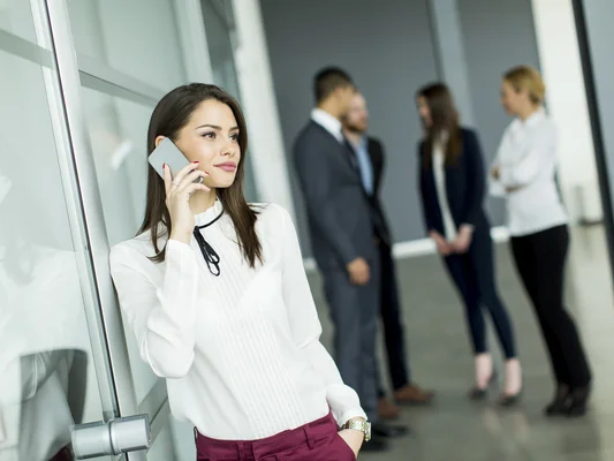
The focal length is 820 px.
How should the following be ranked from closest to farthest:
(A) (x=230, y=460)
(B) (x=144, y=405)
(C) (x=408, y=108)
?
(A) (x=230, y=460) < (B) (x=144, y=405) < (C) (x=408, y=108)

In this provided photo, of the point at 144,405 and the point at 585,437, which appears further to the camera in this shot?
the point at 585,437

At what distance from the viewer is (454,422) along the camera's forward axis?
187 inches

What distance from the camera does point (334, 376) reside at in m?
1.91

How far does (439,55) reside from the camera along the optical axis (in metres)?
9.91

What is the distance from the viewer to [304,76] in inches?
473

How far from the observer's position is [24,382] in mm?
1360

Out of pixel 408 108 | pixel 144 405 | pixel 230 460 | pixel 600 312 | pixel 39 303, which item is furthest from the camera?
pixel 408 108

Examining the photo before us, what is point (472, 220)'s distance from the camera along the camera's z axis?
4938mm

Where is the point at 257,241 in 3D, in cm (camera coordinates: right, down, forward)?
(-11, 2, 178)

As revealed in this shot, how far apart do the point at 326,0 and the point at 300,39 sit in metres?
0.68

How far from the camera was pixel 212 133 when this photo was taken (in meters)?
1.74

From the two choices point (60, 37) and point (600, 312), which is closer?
point (60, 37)

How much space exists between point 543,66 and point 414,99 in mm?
1982

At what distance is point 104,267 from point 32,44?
45cm

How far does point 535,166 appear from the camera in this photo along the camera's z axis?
4.57 meters

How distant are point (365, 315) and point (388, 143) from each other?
765cm

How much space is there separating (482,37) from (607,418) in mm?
8488

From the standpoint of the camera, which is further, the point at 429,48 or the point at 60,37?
the point at 429,48

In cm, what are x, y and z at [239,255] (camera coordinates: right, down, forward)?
(-15, 5, 177)

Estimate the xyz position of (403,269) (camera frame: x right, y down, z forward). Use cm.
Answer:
(132, 53, 1121)

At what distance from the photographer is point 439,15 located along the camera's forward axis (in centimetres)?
977

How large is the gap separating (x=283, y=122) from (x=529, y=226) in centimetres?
790
